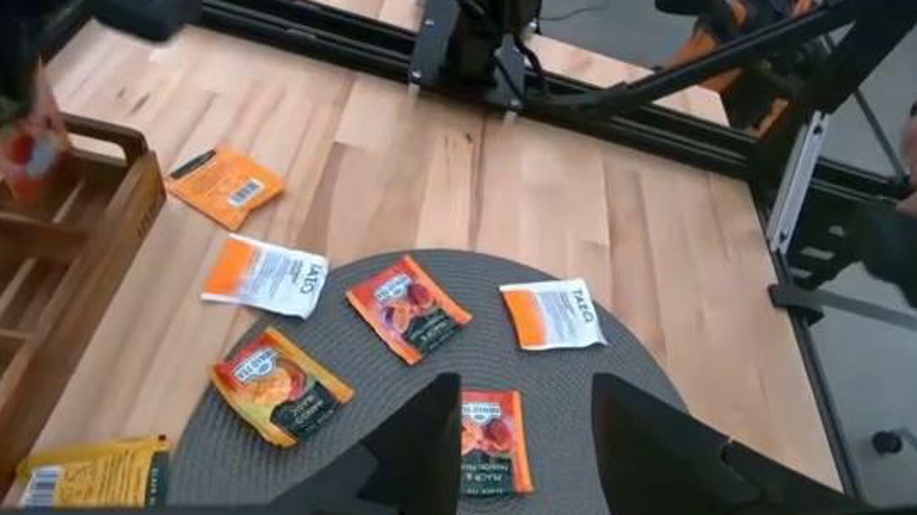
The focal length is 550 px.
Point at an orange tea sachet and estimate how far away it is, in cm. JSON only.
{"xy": [400, 301], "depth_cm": 42.7}
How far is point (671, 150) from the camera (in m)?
0.639
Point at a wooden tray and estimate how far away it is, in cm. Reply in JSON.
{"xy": [29, 265], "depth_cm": 36.1}
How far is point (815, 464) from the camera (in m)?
0.455
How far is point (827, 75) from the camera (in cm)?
55.7
